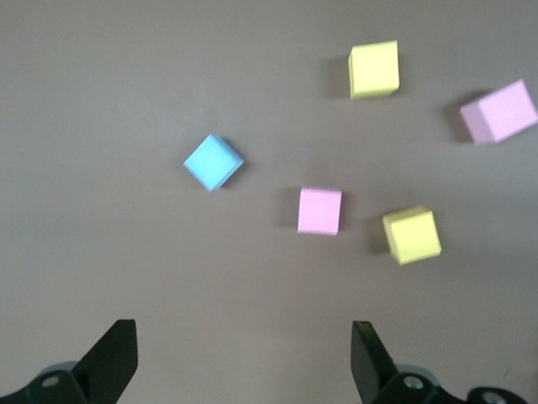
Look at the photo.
[INFO] TCP lateral offset to the light blue cube: left: 0.07 m
[INFO] TCP lateral offset to the pink block at (318, 204): right: 0.09 m
[INFO] fingertip advance needed to reach the light blue cube: 0.40 m
[INFO] the pink block at (318, 204) forward separation from the jaw tips along the approach axis: 0.38 m
